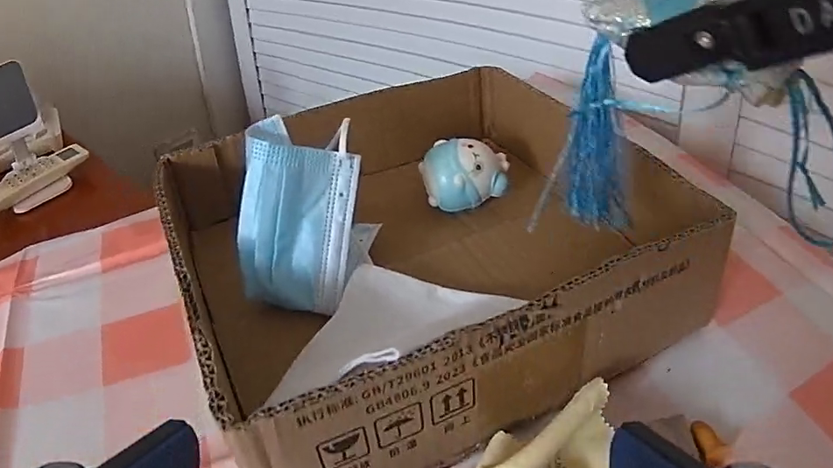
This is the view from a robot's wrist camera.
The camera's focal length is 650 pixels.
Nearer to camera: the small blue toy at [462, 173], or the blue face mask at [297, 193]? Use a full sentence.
Checking the small blue toy at [462, 173] against the blue face mask at [297, 193], the one with less depth is the blue face mask.
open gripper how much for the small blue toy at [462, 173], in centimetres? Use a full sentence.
Width-wise, the small blue toy at [462, 173] comes in at 5.3 centimetres.
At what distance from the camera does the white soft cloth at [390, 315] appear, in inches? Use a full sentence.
Measured from the camera, the white soft cloth at [390, 315] is 12.5 inches away.
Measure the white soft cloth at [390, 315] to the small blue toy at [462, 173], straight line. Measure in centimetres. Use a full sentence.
From the white soft cloth at [390, 315] to the small blue toy at [462, 173] it is 11.9 centimetres.
